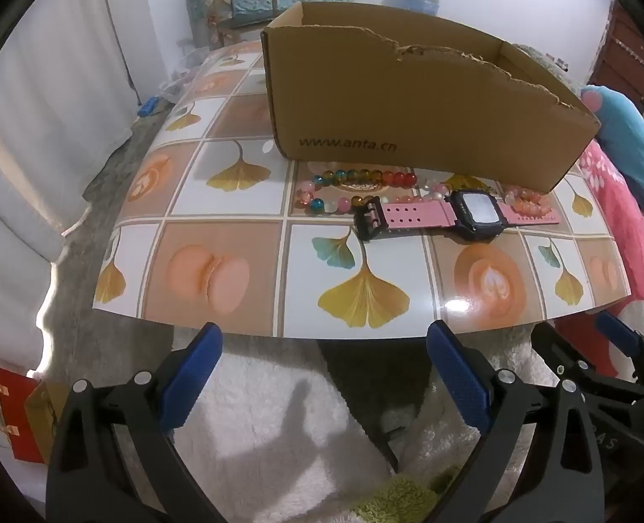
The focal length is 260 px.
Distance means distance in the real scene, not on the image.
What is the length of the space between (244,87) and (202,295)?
0.903 ft

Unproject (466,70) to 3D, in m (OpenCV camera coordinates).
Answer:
(0.093, -0.121, 0.111)

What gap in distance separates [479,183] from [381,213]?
11.6cm

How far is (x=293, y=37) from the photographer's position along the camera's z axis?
10.5cm

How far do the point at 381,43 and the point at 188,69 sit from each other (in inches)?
63.11

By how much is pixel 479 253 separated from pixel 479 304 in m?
0.039

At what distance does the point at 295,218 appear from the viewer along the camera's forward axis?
16.7 cm

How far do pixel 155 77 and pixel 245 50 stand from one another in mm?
1290

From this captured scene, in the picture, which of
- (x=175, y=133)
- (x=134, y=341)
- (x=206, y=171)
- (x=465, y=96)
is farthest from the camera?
(x=134, y=341)

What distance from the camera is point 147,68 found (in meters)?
0.938

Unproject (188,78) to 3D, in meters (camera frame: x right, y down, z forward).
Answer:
(-0.745, -1.000, 1.013)

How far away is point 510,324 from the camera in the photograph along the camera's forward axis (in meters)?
0.132

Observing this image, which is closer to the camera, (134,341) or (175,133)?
(175,133)

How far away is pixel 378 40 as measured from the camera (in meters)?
0.104

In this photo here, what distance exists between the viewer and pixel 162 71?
993 mm

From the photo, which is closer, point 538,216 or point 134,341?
point 538,216

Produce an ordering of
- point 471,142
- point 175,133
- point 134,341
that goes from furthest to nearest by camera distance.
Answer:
point 134,341
point 175,133
point 471,142

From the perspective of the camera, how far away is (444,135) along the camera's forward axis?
0.163 metres

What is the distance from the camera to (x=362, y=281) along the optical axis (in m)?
0.147

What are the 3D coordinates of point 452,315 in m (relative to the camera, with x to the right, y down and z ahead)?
(0.077, 0.033, 0.137)

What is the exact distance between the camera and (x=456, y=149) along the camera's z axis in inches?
6.79

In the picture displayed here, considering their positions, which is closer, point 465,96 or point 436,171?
point 465,96

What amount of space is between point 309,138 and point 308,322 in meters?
0.131
